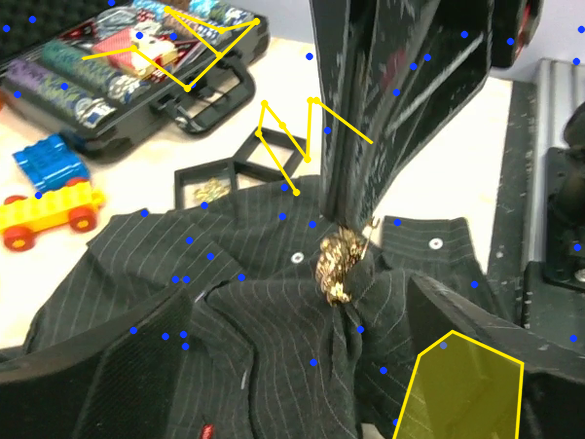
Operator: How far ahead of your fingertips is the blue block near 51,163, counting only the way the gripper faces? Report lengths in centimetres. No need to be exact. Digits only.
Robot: 28
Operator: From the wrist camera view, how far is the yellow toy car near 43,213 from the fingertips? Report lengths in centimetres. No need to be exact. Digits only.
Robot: 39
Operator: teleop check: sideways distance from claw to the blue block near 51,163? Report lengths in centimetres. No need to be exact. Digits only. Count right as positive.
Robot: -28
